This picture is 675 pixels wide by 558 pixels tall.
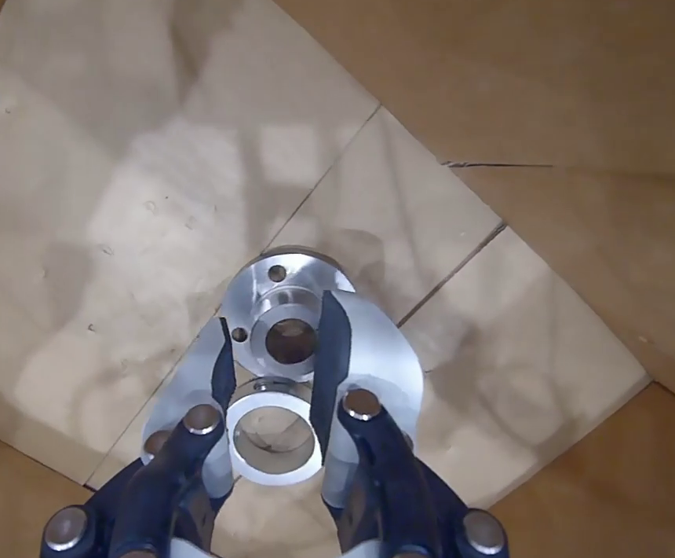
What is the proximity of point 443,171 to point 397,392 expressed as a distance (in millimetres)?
88

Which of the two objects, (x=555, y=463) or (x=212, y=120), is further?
(x=555, y=463)

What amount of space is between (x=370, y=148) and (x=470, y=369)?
4.03 inches

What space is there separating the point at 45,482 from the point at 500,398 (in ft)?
0.719

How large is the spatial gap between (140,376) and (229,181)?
94 mm

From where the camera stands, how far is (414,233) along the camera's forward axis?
15.3 cm

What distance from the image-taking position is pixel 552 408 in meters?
0.181

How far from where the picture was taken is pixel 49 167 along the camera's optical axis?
0.133 meters

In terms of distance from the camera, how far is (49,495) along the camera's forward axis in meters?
0.159

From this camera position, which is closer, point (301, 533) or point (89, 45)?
point (89, 45)

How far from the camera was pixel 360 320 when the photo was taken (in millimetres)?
103

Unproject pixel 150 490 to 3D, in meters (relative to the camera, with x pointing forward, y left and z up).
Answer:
(0.065, 0.035, -0.040)

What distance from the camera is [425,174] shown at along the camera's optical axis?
14.8cm

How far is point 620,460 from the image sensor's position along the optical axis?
0.547 feet

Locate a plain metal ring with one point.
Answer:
(274, 475)

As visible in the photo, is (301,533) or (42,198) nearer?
(42,198)

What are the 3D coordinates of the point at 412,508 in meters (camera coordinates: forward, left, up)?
(0.068, -0.013, -0.042)

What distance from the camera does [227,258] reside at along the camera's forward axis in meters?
0.149
